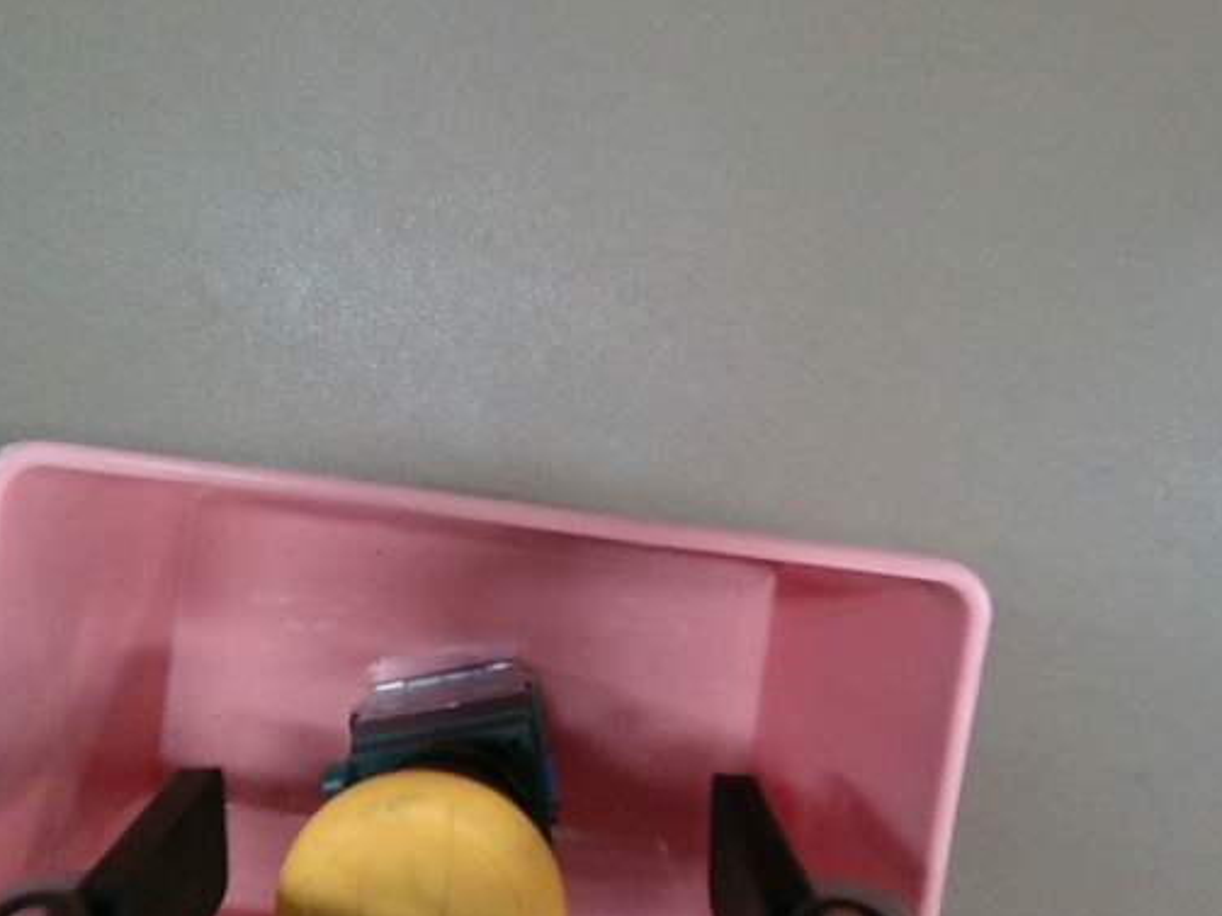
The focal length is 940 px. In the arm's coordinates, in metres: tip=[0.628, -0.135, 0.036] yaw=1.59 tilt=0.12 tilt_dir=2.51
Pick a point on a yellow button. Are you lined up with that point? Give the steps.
Yellow button: pixel (421, 892)
Going straight down, the gripper lands at: (476, 807)
Offset right in the picture ≈ -0.007 m
Offset up in the picture ≈ 0.005 m (measured parallel to the ground, though from here the point appears below the landing spot)
Picture right, in the arm's axes = (cos(yaw), sin(yaw)) = (cos(1.59), sin(1.59)) = (-0.019, 1.000)
Picture up, in the arm's axes = (-sin(yaw), cos(yaw)) = (-1.000, -0.019)
Move = offset right * picture right + offset up * picture up = -0.007 * (-0.019, 1.000) + 0.005 * (-1.000, -0.019) = (-0.005, -0.007) m
New position = tip + move = (0.628, -0.135) + (-0.005, -0.007) = (0.623, -0.142) m
Distance to move = sqrt((-0.005)^2 + (-0.007)^2) = 0.009 m
Lined up (within 0.02 m)? 0.009 < 0.02, so yes
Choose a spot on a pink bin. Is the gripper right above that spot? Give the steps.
Pink bin: pixel (173, 613)
Going straight down, the gripper lands at: (476, 807)
Offset right in the picture ≈ -0.061 m
Offset up in the picture ≈ 0.029 m
Picture right, in the arm's axes = (cos(yaw), sin(yaw)) = (cos(1.59), sin(1.59)) = (-0.019, 1.000)
Picture up, in the arm's axes = (-sin(yaw), cos(yaw)) = (-1.000, -0.019)
Move = offset right * picture right + offset up * picture up = -0.061 * (-0.019, 1.000) + 0.029 * (-1.000, -0.019) = (-0.028, -0.062) m
New position = tip + move = (0.628, -0.135) + (-0.028, -0.062) = (0.600, -0.197) m
Distance to move = sqrt((-0.028)^2 + (-0.062)^2) = 0.068 m
Lined up (within 0.02 m)? 0.068 >= 0.02, so no
